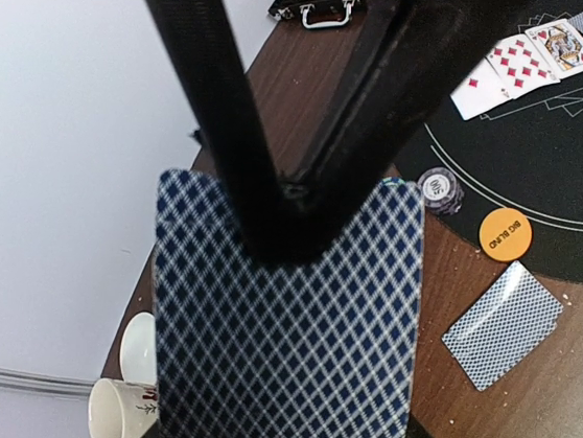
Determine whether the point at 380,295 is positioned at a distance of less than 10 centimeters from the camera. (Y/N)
Y
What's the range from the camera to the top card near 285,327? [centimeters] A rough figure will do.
about 7 centimeters
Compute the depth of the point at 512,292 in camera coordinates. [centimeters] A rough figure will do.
about 25 centimeters
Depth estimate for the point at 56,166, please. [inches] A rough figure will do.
about 18 inches
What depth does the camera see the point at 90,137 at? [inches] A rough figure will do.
about 19 inches
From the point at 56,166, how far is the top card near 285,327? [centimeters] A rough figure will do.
about 54 centimeters
